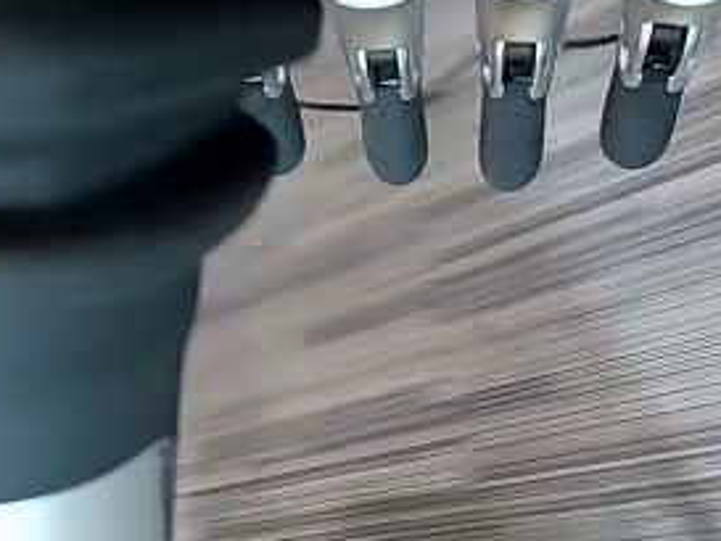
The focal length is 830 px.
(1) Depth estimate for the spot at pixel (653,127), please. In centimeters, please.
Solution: The camera is 18 cm from the spot at pixel (653,127).
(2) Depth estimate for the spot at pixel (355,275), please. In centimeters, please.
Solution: The camera is 80 cm from the spot at pixel (355,275).
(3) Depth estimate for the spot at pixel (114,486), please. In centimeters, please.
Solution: The camera is 7 cm from the spot at pixel (114,486).
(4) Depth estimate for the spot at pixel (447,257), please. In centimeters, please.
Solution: The camera is 73 cm from the spot at pixel (447,257).
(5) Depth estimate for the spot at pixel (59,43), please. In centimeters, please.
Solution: The camera is 5 cm from the spot at pixel (59,43).
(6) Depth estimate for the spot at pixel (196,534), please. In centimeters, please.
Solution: The camera is 91 cm from the spot at pixel (196,534).
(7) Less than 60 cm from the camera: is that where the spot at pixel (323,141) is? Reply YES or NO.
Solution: NO
